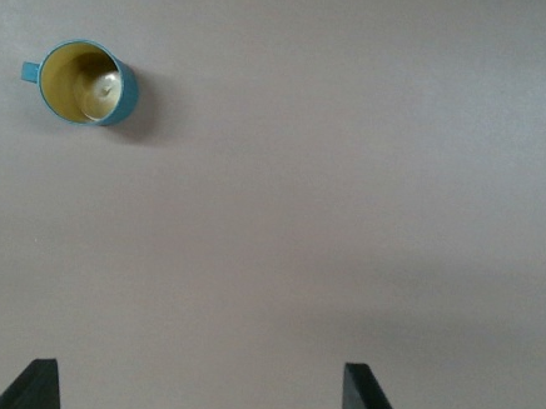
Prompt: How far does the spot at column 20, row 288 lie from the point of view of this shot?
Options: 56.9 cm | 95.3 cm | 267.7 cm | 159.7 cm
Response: 56.9 cm

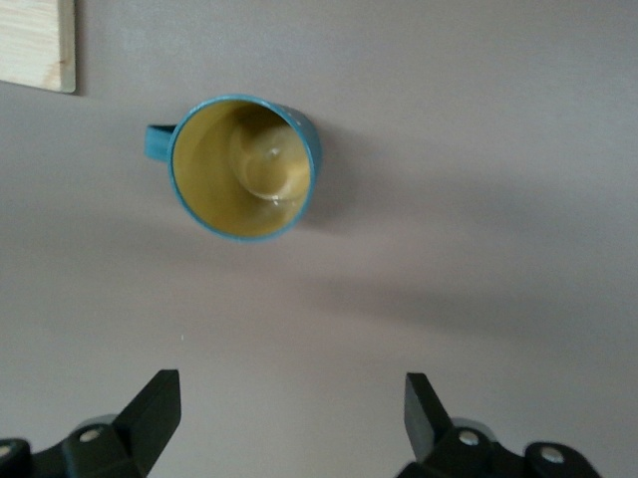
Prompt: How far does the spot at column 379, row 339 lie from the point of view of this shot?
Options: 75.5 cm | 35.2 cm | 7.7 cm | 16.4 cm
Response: 35.2 cm

